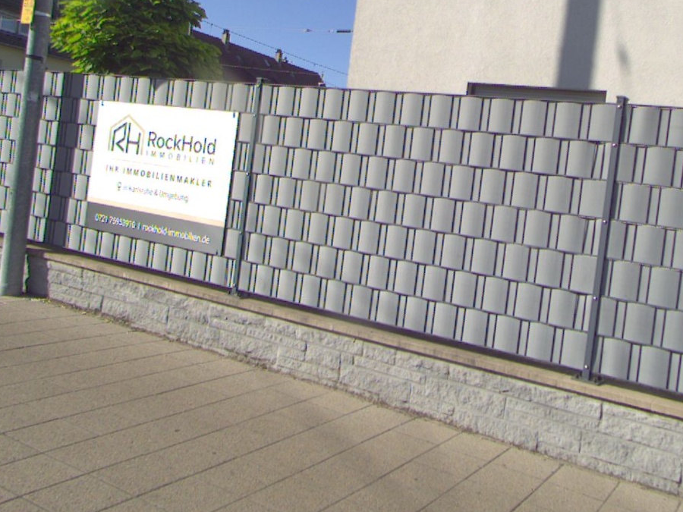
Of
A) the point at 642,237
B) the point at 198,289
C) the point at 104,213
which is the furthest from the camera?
the point at 104,213

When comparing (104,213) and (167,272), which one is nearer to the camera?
(167,272)

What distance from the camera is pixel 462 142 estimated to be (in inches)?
172

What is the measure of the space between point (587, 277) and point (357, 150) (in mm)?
1656

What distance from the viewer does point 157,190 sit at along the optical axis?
582 centimetres

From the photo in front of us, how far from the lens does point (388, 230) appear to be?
4.64 m

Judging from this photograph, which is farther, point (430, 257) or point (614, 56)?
point (614, 56)

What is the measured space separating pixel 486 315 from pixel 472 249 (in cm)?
37

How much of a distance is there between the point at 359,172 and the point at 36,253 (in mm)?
3184

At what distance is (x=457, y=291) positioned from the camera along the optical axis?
14.4ft

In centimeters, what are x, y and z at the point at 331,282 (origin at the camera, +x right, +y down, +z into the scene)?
(-6, 16, 484)

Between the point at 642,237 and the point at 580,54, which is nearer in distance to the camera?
the point at 642,237

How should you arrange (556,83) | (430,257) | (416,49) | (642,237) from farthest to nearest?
1. (416,49)
2. (556,83)
3. (430,257)
4. (642,237)

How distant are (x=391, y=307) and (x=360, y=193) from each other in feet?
2.38

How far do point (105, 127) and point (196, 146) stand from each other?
1.06 metres

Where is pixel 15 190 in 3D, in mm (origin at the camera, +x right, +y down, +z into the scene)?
(-2649, -528, 6350)

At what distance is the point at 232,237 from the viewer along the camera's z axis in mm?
5367

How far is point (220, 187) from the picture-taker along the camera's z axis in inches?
215

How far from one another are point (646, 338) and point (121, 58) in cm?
665

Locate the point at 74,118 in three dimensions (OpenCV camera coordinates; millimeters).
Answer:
(-2192, -1102, 6336)

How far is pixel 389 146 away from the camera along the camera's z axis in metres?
4.63

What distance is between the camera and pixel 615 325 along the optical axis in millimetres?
3901

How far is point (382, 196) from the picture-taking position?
4670mm
